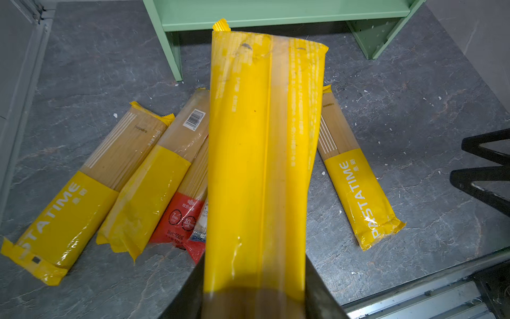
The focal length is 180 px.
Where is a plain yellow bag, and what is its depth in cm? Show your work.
Position in the image: (256, 166)
Edges: (208, 168), (311, 173)
Span in the image = sqrt((311 - 208)^2 + (173 - 168)^2) = 103 px
Real span: about 4.1 cm
Depth = focal length * real span / span in the image = 180 * 4.1 / 103 = 7.2 cm
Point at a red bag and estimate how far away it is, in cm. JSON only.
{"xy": [187, 204], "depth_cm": 27.5}
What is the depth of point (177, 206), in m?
0.275
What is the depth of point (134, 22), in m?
0.440
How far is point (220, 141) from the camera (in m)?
0.070
